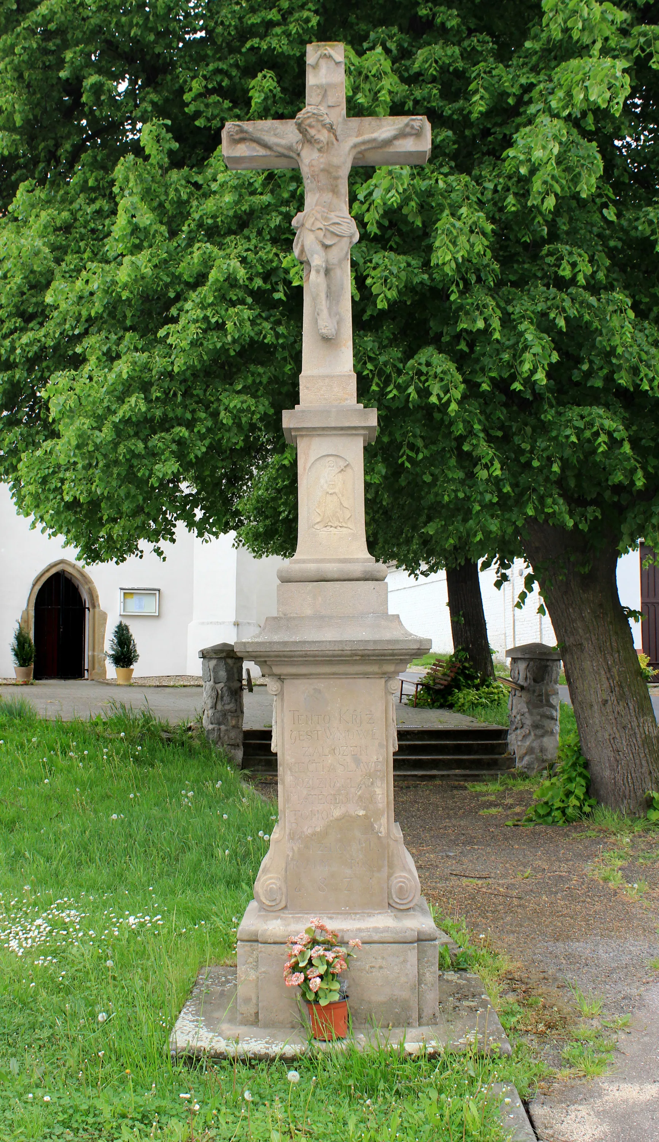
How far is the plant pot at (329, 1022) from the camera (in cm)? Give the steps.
Edges: (310, 1020), (347, 1020)
True size ≈ 13.7 cm
Apparent size = 347 - 310 = 37 px
Focal length ≈ 900 px
Distance = focal length · true size / apparent size = 900 · 13.7 / 37 = 333.2 cm
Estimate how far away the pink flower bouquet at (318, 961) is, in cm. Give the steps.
Edges: (328, 927), (304, 1001)
True size ≈ 28.4 cm
Apparent size = √((328 - 304)² + (1001 - 927)²) = 78 px
Distance = focal length · true size / apparent size = 900 · 28.4 / 78 = 327.7 cm
